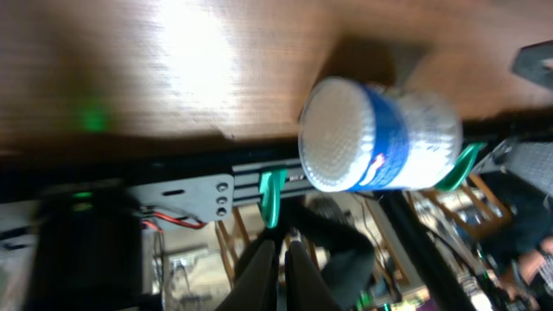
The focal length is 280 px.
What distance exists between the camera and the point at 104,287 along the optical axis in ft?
0.58

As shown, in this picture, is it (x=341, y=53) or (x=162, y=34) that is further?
(x=341, y=53)

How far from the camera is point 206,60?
16.4 centimetres

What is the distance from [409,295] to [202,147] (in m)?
1.39

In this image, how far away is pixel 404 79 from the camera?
227 mm

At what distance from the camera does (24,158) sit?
0.585 feet

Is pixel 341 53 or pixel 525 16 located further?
pixel 525 16

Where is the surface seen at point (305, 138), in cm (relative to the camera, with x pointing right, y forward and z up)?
(1.9, 20.0, 1.2)

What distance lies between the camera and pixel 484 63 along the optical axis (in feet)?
0.79

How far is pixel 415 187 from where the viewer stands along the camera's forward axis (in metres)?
0.20

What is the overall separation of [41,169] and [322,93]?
196 mm

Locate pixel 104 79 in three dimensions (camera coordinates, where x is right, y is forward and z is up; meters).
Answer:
(-0.097, 0.154, 0.042)

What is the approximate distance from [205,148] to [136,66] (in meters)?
0.08

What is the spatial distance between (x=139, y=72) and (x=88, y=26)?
0.03 meters

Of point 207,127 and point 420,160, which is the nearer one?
point 420,160

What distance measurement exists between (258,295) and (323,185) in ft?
0.41

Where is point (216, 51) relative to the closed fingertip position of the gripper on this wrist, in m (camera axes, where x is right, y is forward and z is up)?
(-0.035, 0.066, 0.094)

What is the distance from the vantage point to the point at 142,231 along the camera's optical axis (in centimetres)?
20.4

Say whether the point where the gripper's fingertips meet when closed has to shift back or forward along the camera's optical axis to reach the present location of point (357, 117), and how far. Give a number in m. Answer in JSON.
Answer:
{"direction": "forward", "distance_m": 0.063}

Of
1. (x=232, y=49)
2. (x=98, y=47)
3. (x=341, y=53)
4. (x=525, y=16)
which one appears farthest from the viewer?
(x=525, y=16)

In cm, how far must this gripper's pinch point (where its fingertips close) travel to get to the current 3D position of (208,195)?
13.5

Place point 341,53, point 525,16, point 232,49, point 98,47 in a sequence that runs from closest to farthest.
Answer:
1. point 98,47
2. point 232,49
3. point 341,53
4. point 525,16

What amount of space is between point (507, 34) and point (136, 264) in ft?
1.08

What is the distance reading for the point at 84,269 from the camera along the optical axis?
183mm

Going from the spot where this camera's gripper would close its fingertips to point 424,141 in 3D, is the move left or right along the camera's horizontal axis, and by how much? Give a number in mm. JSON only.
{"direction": "right", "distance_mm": 92}

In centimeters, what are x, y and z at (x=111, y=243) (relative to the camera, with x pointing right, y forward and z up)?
(-11.7, 19.4, -6.1)

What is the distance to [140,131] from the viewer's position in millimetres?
189
